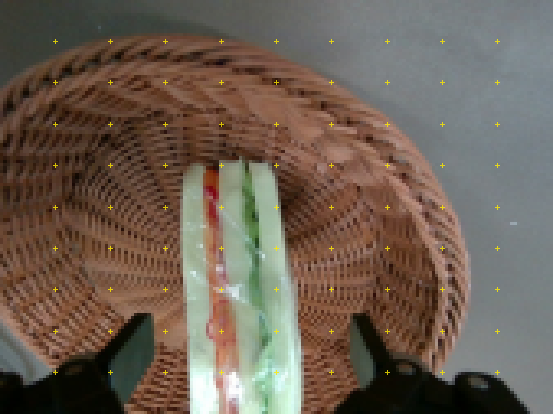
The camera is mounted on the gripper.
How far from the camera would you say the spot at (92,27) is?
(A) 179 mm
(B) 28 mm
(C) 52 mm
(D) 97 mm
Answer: (A)
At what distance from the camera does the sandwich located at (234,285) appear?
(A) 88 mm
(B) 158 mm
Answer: (B)
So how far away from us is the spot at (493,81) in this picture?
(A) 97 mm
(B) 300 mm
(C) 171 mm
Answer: (C)
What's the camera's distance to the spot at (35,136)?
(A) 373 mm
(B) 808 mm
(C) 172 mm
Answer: (C)
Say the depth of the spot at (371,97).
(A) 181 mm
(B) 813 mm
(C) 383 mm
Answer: (A)
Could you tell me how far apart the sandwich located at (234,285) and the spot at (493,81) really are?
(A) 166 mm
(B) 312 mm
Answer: (A)
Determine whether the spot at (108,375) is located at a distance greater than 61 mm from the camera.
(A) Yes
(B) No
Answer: (A)
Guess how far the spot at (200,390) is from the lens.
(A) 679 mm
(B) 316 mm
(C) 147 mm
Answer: (C)
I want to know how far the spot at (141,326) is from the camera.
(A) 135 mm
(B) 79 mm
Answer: (A)
